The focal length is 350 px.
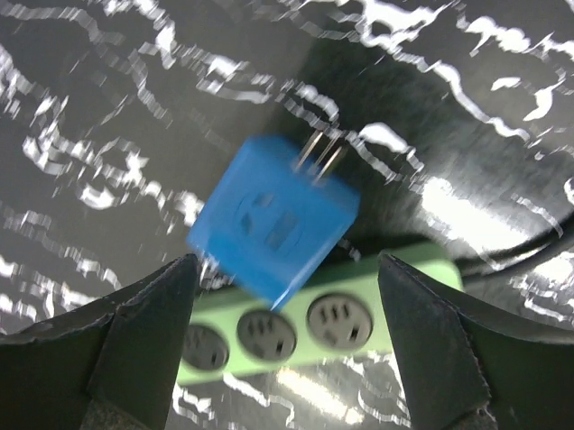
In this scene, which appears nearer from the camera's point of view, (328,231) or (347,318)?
(328,231)

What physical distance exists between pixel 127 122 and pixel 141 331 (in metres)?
0.175

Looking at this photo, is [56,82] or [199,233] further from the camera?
[56,82]

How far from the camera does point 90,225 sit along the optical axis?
0.832 feet

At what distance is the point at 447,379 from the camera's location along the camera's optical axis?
85 millimetres

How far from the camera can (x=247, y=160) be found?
0.152m

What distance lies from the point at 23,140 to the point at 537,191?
1.075 ft

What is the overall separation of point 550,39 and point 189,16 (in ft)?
0.620

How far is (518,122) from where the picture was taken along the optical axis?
0.584ft

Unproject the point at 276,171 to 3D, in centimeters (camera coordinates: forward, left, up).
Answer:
(15.1, 0.4, 1.8)

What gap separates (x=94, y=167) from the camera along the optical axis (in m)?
0.242

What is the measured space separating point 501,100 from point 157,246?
0.224 m

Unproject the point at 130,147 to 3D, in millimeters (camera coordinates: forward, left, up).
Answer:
(232, 102, 44)

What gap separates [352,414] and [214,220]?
0.571 ft

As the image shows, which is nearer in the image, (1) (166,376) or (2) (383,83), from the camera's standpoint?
(1) (166,376)

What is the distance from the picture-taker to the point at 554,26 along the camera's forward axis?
0.166 meters

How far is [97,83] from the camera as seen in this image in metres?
0.227

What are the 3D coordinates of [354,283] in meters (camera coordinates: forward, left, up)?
(0.187, -0.036, -0.037)

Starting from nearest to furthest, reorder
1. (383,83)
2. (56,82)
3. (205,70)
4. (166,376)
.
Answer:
(166,376) → (383,83) → (205,70) → (56,82)

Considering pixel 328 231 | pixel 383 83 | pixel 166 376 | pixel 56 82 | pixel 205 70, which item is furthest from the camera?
pixel 56 82

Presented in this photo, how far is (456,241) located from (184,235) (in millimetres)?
169

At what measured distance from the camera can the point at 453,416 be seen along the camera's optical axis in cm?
8.1

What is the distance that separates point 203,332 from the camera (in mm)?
216
